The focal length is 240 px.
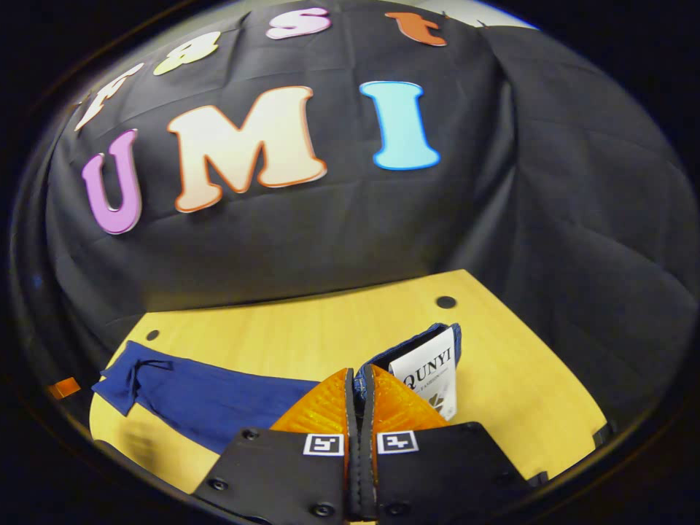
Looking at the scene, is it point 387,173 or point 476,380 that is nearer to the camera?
point 476,380

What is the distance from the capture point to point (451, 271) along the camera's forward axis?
0.66 meters

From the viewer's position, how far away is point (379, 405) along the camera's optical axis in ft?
0.29

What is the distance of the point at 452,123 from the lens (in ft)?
1.54

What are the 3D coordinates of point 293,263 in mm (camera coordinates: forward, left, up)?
(548, 135, -3)

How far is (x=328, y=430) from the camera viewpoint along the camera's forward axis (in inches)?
2.67

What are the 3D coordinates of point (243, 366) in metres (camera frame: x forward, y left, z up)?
(0.401, 0.222, -0.240)

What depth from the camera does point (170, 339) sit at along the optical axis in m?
0.47

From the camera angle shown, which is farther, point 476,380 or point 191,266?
point 191,266

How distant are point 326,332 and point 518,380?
0.41m

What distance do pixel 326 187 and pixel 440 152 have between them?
31.0 cm

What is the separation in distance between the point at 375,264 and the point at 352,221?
14.0 cm

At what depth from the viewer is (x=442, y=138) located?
484 mm

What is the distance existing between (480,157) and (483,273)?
423 mm

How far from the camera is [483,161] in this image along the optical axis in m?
0.53

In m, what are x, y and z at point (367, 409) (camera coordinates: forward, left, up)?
(0.085, -0.007, -0.074)

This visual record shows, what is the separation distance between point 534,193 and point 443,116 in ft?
1.25

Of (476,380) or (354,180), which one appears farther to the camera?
(354,180)

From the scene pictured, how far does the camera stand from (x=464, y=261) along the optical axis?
25.67 inches

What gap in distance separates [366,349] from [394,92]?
66.6 centimetres

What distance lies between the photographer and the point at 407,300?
1.856ft
